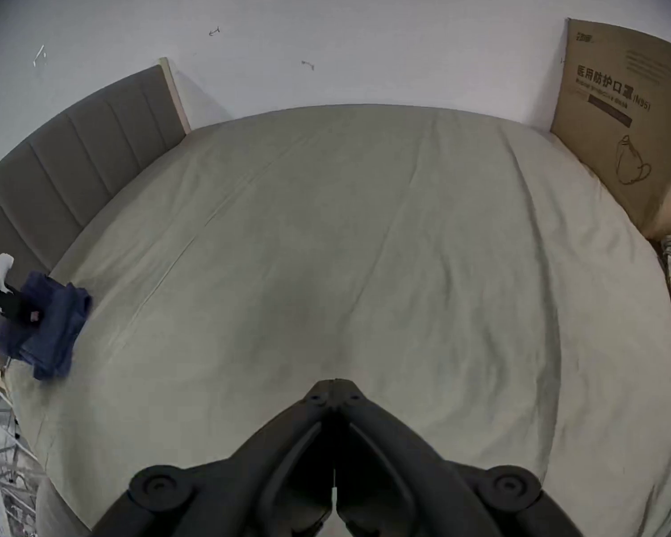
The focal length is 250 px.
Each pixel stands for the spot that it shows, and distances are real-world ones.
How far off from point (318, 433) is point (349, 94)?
3.185 feet

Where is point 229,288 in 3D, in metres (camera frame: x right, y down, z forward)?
(-0.124, 0.023, 0.281)

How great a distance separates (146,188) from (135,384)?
22.50 inches

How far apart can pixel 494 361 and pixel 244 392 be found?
0.231 meters

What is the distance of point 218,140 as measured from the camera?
69.4cm

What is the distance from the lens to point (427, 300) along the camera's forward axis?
245 millimetres

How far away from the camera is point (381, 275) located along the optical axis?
27.2 cm

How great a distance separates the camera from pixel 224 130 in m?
0.770

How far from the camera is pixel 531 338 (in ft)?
0.654

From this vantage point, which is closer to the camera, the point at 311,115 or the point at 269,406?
the point at 269,406

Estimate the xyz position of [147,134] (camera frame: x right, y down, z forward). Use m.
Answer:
(-0.690, -0.505, 0.686)

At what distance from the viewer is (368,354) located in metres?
0.215

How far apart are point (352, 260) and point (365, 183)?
16.9cm

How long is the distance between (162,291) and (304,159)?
36.0cm

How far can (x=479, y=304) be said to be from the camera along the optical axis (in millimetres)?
234

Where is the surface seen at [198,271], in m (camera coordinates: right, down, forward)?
(-0.182, 0.002, 0.307)

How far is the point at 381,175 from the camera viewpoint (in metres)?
0.412

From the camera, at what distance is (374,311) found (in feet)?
0.799

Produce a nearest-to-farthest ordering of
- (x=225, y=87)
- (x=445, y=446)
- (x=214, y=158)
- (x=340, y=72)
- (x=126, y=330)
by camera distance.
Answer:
(x=445, y=446) < (x=126, y=330) < (x=214, y=158) < (x=340, y=72) < (x=225, y=87)

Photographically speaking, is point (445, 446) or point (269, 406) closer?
point (445, 446)

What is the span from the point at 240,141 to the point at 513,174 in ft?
2.242

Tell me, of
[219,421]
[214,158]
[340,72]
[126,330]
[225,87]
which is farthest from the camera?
[225,87]
